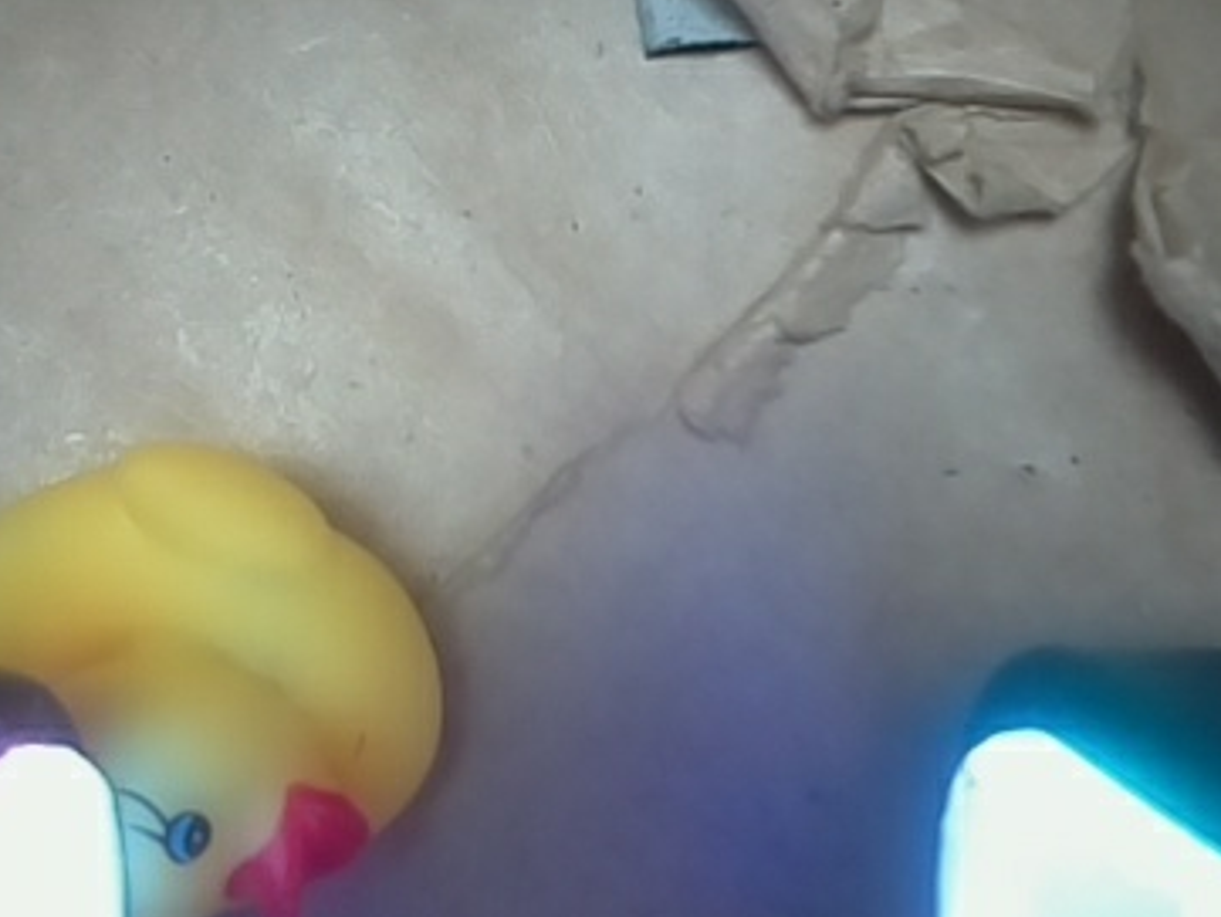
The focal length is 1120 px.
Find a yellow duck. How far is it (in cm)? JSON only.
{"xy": [238, 664], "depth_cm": 7.5}
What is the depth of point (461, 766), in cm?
8.4
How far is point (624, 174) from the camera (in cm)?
8.9
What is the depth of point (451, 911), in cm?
8.3
